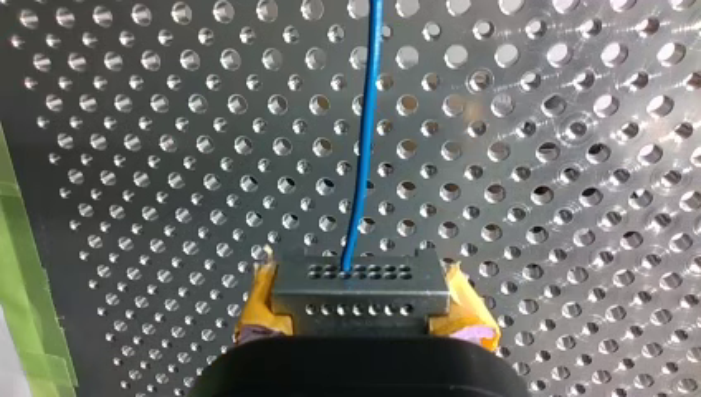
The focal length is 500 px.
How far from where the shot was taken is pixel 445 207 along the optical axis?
23.7 cm

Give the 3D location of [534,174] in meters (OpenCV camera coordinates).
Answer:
(0.081, -0.017, 0.221)

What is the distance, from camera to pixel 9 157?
0.276 meters

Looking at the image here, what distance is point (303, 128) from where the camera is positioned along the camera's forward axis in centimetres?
23.6

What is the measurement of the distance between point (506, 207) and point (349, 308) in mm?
138

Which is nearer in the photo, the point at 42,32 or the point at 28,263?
the point at 42,32

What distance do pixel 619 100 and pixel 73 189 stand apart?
0.898ft

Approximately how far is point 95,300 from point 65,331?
0.042 meters

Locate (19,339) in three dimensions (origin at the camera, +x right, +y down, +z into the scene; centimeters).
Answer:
(-22.9, 8.7, 34.2)

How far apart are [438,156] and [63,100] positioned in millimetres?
190

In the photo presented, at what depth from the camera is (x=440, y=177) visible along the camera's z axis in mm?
231

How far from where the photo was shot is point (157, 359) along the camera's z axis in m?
0.322

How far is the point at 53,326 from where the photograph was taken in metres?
0.328

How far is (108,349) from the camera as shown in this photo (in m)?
0.327

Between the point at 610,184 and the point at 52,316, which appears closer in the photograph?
the point at 610,184

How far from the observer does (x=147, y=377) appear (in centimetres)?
33.1

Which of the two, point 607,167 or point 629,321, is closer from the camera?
point 607,167
